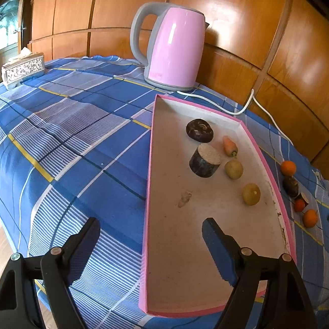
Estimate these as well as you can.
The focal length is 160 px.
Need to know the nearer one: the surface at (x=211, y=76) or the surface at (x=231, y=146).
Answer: the surface at (x=231, y=146)
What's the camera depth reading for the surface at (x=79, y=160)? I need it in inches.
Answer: 6.3 in
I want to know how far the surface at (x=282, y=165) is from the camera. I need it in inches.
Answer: 11.0 in
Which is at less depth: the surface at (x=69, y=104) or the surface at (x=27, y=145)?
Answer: the surface at (x=27, y=145)
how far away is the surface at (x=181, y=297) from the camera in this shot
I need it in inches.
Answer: 3.7 in
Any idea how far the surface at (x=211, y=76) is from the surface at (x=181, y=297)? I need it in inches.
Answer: 22.6 in
